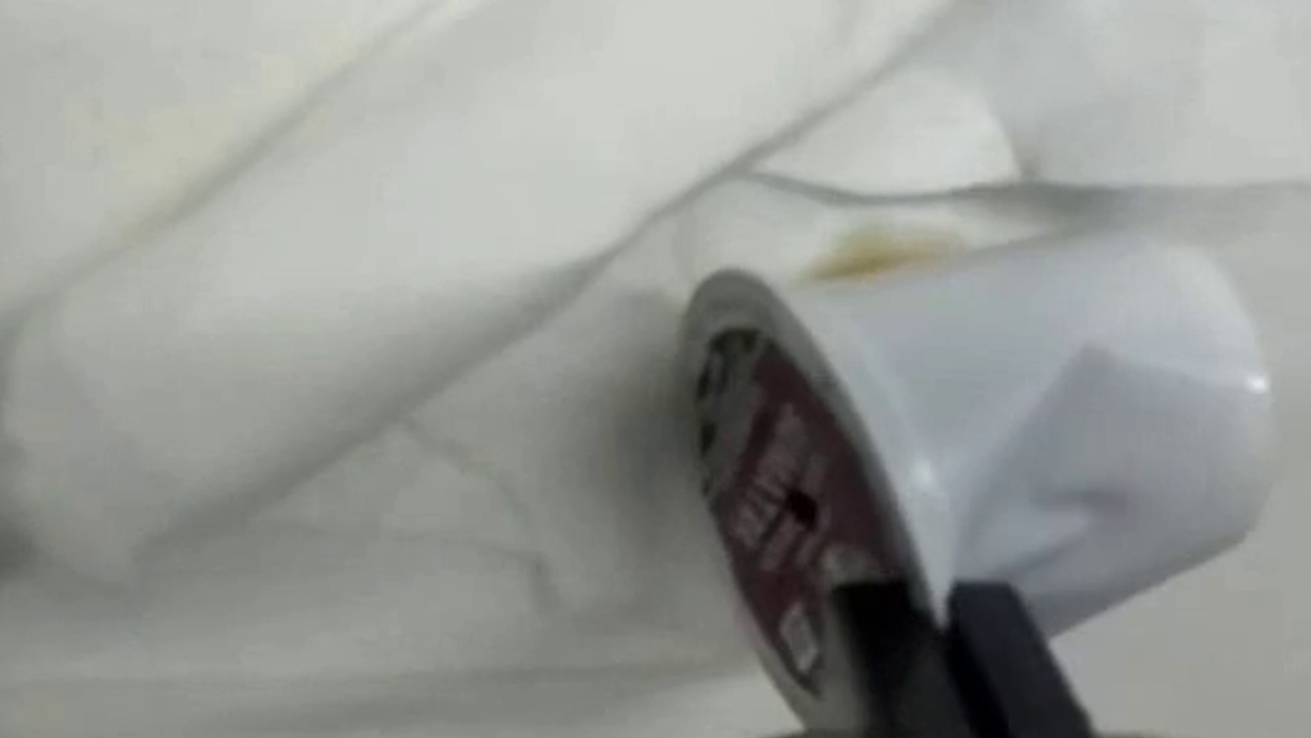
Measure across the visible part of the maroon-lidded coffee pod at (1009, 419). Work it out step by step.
True size: about 6.0 cm
Edges: (711, 526), (1255, 331)
Size in pixels = sqrt((1255 - 711)^2 + (526 - 331)^2) = 578 px
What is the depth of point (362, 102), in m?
0.155
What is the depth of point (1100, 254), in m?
0.172
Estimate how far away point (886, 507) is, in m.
0.162
